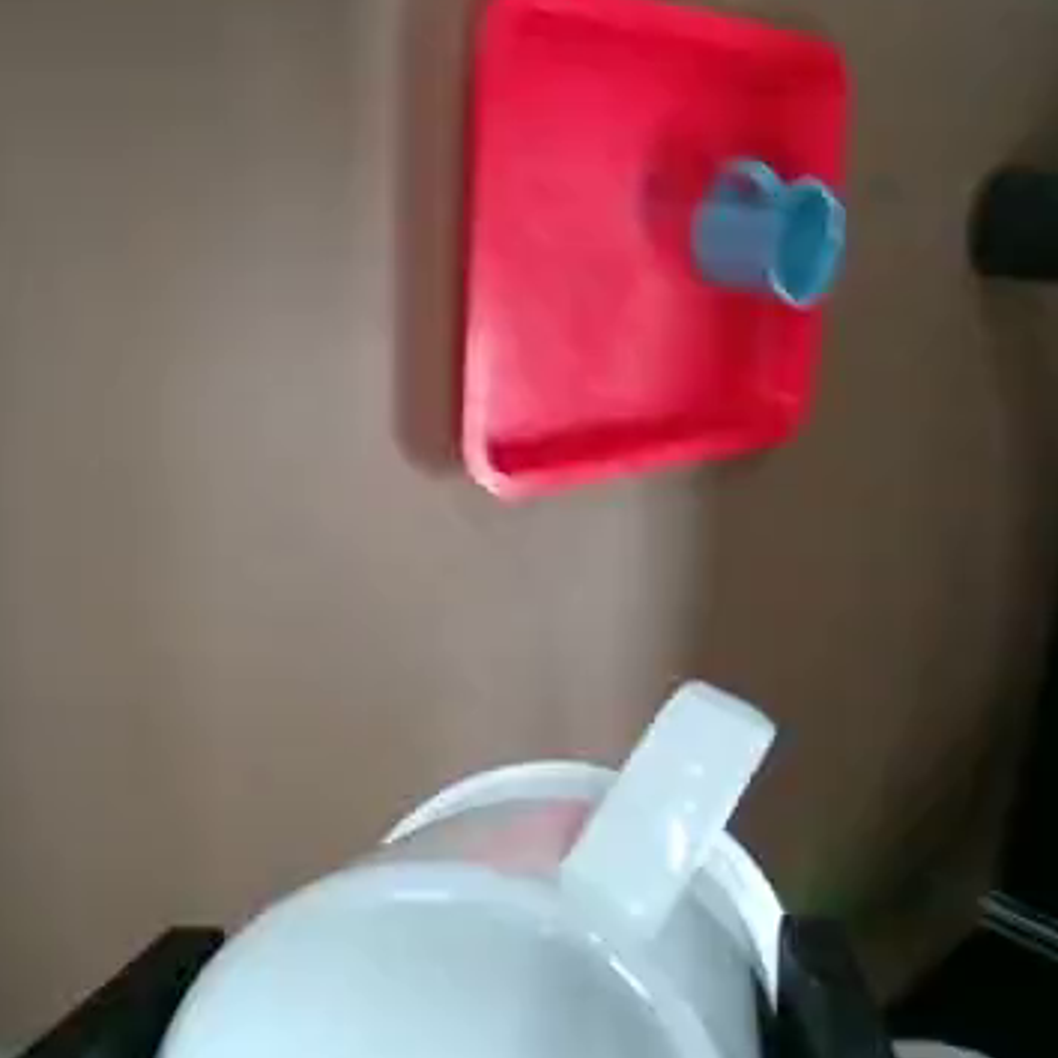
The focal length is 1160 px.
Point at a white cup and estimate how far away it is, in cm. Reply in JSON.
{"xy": [476, 1056], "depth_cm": 11.4}
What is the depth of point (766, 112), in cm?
76.5
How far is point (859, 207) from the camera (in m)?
0.881
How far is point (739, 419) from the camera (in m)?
0.808
